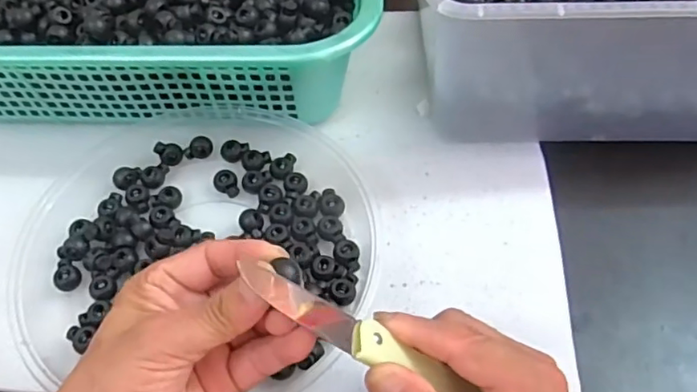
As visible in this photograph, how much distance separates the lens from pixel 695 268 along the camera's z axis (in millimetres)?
400

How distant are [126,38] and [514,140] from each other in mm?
298

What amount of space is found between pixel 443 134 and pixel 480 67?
0.267 feet

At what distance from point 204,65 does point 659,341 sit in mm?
345

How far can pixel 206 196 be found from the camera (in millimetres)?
430

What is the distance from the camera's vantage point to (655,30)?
13.44 inches

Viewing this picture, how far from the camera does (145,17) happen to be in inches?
16.45

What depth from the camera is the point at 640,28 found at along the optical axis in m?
0.340

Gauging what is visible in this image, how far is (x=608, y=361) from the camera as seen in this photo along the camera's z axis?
36.3cm

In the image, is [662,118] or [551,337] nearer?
[551,337]

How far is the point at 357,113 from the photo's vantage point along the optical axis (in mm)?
479

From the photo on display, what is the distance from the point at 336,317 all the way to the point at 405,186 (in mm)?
183

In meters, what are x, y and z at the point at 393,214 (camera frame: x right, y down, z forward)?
(0.031, 0.013, 0.418)

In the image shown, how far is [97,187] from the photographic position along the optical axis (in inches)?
16.46

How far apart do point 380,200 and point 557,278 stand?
129 millimetres

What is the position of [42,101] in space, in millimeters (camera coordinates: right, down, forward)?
(-245, -75, 445)

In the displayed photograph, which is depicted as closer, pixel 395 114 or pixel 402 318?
pixel 402 318

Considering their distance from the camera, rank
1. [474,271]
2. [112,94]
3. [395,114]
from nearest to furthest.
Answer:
[474,271] < [112,94] < [395,114]

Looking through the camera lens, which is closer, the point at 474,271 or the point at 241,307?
the point at 241,307

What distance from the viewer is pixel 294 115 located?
0.446 m

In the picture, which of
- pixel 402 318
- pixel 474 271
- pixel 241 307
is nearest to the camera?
pixel 241 307

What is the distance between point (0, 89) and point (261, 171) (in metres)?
0.218

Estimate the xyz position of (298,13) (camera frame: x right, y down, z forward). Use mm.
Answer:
(-38, -136, 427)
